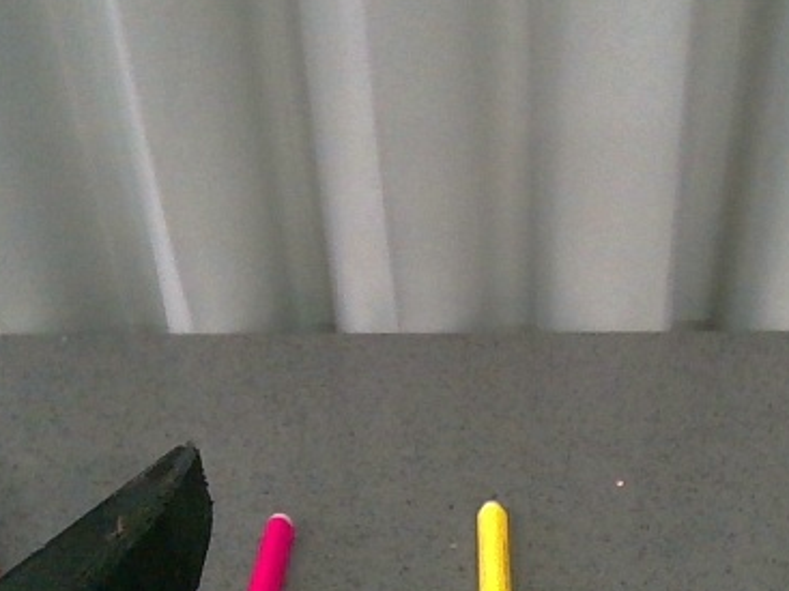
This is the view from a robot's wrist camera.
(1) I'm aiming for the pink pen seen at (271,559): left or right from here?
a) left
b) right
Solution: a)
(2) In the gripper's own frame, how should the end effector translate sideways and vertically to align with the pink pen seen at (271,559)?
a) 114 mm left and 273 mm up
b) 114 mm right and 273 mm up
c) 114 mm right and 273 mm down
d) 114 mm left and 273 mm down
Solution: d)
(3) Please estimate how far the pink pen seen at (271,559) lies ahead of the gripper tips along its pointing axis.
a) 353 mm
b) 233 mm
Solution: b)
